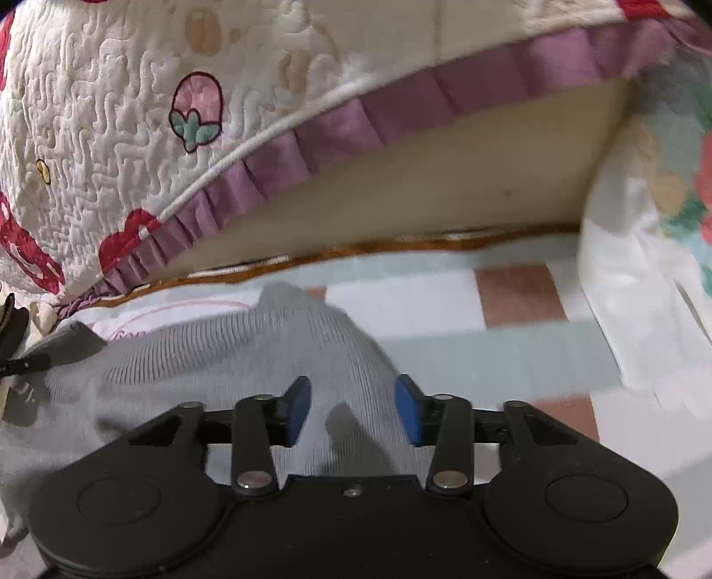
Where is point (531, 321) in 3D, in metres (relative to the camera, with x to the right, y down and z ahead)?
(0.135, 0.007, 0.222)

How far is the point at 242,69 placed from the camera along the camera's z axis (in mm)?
205

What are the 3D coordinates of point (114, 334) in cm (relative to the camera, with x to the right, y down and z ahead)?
(-33.3, 3.2, 38.1)

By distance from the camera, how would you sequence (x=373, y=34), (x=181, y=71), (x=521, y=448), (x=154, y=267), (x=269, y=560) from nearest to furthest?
(x=269, y=560) < (x=521, y=448) < (x=373, y=34) < (x=181, y=71) < (x=154, y=267)

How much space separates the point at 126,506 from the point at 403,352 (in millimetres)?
213

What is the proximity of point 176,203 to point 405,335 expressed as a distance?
0.273 metres

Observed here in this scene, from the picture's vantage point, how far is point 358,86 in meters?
0.204

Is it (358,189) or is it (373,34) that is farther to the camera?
(358,189)

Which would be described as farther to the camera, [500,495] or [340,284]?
[340,284]

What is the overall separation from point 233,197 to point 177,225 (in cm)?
9.3

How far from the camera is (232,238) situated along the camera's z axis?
0.341 metres

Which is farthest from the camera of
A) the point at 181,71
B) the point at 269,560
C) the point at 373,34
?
the point at 181,71

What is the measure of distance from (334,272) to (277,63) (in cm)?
19.9

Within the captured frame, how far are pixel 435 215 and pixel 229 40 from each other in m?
0.241

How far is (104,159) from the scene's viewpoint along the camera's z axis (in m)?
0.269

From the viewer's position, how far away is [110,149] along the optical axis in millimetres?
261

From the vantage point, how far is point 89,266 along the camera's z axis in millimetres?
404

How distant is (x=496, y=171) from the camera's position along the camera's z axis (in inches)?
9.60

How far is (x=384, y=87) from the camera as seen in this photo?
0.659 feet

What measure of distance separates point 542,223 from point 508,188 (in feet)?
0.188

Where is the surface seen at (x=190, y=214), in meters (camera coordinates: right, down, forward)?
(-0.172, -0.105, 0.318)

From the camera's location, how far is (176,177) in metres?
0.288

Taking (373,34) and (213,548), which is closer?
(213,548)
